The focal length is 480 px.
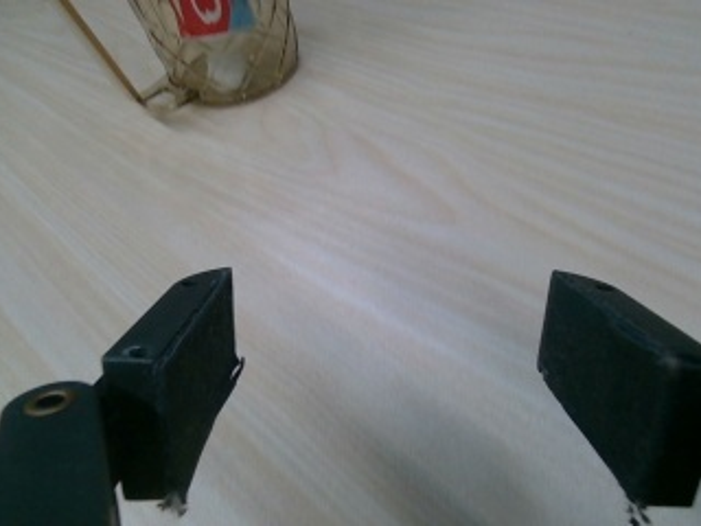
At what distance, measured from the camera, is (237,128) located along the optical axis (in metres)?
0.232

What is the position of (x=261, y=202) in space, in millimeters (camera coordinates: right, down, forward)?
(-37, -25, 198)

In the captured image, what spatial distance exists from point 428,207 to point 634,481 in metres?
0.125

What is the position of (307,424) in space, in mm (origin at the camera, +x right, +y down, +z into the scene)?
(-13, 48, 140)

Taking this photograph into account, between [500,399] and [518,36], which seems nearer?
[500,399]

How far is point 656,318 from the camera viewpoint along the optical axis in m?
0.078

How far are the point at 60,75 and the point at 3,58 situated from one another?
6.7 cm

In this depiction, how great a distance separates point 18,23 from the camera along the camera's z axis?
1.142 ft

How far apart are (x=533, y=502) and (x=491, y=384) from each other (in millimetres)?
32

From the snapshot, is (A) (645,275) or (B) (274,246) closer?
(A) (645,275)

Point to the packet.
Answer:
(207, 14)

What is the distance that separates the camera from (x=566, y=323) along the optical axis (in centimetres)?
9.2

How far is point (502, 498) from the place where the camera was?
0.122 metres

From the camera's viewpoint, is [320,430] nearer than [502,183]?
Yes

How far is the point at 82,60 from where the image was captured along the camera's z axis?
0.299m

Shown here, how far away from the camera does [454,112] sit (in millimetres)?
216

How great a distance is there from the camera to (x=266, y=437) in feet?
0.458
